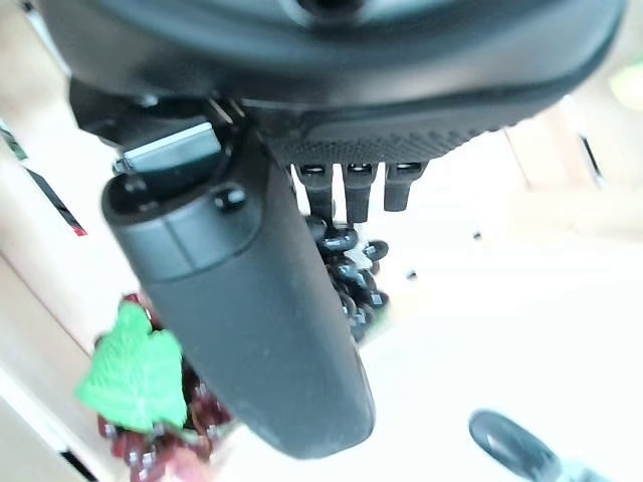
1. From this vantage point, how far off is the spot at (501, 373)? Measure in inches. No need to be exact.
approximately 7 inches
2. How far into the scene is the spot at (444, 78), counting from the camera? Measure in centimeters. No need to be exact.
approximately 5 centimeters
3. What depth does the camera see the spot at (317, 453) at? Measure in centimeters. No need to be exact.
approximately 10 centimeters
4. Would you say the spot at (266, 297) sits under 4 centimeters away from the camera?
no
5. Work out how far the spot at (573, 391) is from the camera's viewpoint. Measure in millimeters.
approximately 156 millimeters
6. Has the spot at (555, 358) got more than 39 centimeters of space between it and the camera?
no
